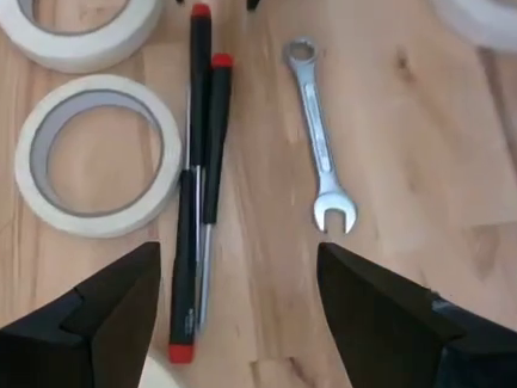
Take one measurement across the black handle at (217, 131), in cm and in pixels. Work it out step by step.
Real size ≈ 10.7 cm
Edges: (210, 223), (223, 53)
Size in the image = sqrt((223 - 210)^2 + (223 - 53)^2) = 170 px
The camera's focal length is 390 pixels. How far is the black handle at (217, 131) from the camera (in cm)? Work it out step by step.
Depth = focal length * real size / size in the image = 390 * 10.7 / 170 = 24.5 cm
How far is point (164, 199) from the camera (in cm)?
22.5
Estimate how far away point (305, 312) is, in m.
0.222
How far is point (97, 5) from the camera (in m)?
0.273
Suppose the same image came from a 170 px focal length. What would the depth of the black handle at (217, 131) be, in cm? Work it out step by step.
Depth = focal length * real size / size in the image = 170 * 10.7 / 170 = 10.7 cm
